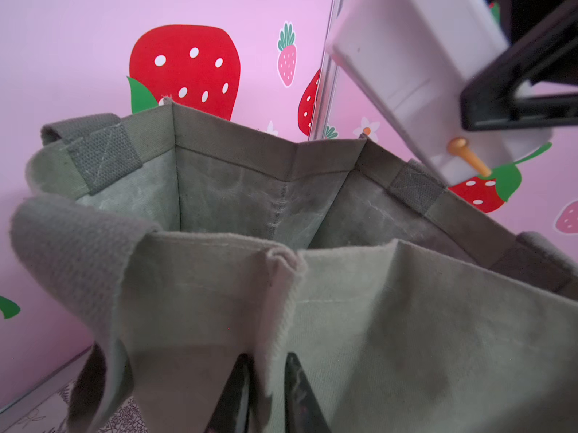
Q: Operator question: is the grey-green canvas bag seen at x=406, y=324 on the right of the gripper? (yes/no)
A: yes
Q: From the fingertips, how far forward (along the gripper axis) is the grey-green canvas bag (cm)? Leave out the unit.
A: 1.4
